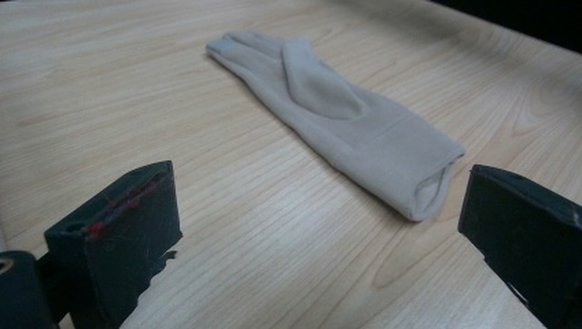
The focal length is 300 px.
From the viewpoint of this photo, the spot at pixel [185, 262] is fourteen centimetres away.
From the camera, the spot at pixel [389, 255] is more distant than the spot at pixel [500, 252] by eight centimetres.
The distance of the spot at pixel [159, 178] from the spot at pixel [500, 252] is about nine centimetres.
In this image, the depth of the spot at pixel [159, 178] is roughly eight centimetres.
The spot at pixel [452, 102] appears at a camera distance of twenty-six centimetres.
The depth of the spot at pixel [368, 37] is thirty-five centimetres.
